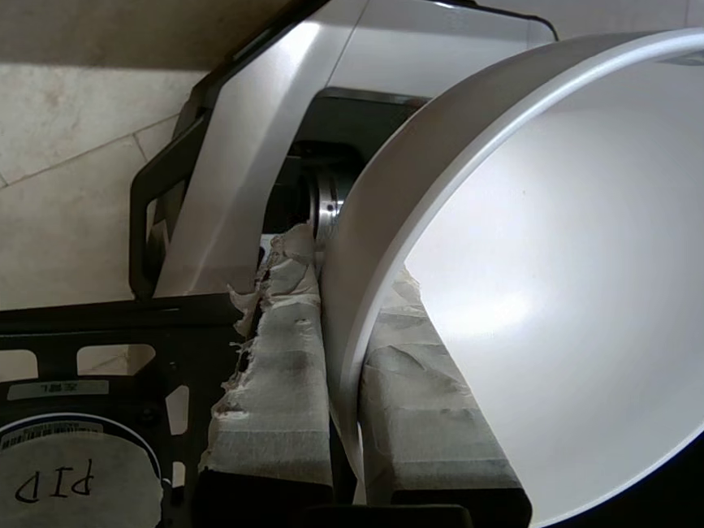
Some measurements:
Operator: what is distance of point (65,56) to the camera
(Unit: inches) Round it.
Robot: roughly 24 inches
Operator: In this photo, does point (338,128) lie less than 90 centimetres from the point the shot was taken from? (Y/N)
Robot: Y
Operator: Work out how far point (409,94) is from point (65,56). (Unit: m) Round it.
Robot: roughly 0.43 metres
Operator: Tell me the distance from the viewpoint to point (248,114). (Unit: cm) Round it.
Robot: roughly 51 centimetres
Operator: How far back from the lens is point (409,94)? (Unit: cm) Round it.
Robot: roughly 55 centimetres
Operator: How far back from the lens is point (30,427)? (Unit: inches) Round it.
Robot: roughly 8 inches
